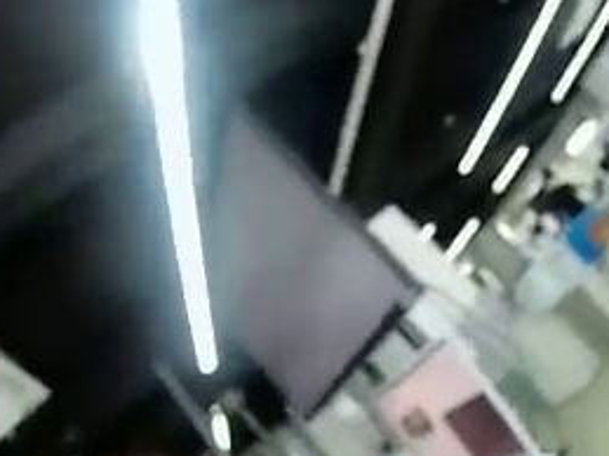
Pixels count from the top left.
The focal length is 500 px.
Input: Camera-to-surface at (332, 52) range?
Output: 3.23 meters
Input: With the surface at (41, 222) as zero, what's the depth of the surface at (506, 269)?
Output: 2.46 meters
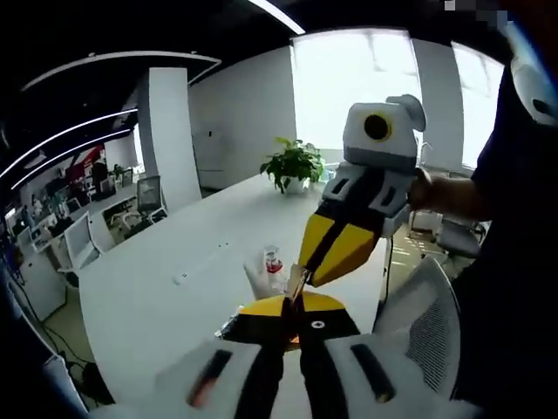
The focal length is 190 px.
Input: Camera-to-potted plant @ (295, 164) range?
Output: 1.07 meters
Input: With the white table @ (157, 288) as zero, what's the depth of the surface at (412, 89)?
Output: 0.99 meters
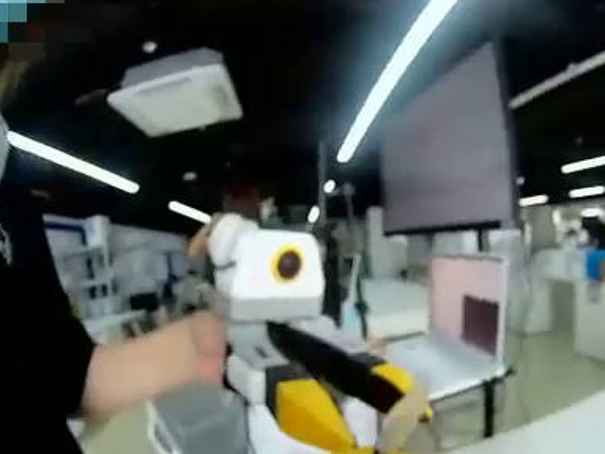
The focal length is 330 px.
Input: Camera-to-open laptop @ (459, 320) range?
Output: 0.72 meters
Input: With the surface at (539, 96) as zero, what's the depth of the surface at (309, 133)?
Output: 1.44 meters
